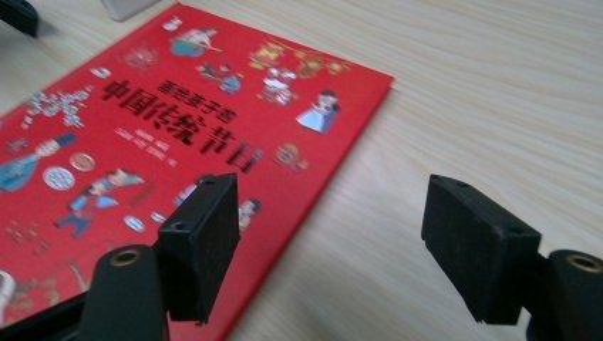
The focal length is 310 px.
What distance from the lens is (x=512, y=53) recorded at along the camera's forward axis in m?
0.21

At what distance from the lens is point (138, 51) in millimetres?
201

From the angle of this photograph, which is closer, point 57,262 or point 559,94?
point 57,262

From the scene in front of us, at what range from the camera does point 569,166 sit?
15.6 cm

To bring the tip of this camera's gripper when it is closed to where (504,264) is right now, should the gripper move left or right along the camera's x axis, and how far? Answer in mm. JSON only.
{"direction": "right", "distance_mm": 33}

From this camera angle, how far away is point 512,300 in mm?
65

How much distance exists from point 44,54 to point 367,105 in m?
0.23

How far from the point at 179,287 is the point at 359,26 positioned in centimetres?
22.0

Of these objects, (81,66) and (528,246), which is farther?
(81,66)

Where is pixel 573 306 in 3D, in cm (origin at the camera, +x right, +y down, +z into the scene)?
(4.3, 2.2, 4.9)

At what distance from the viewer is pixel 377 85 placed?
0.18 m

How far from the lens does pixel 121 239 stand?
12.9 cm

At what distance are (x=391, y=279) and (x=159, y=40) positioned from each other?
20.3cm

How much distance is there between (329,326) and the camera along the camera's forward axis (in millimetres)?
120

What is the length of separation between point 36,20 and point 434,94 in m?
0.28

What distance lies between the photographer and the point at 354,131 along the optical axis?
0.16m

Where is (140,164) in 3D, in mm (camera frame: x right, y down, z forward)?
(-78, -3, 150)

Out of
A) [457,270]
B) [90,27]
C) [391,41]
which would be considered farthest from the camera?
[90,27]

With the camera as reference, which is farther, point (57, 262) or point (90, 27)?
point (90, 27)

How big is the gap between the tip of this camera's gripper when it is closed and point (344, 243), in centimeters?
3.8

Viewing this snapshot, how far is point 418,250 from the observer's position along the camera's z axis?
0.14m

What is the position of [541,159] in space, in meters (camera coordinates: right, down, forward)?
(0.124, -0.005, 0.158)

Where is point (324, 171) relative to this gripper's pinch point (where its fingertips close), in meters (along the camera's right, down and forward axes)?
(0.002, -0.006, 0.033)

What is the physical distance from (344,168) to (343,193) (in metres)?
0.01

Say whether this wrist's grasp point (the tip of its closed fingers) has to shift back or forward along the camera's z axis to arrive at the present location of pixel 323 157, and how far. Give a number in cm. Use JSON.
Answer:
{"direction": "forward", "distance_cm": 3.8}

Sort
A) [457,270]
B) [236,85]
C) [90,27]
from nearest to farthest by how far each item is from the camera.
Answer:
1. [457,270]
2. [236,85]
3. [90,27]

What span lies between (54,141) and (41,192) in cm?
3.2
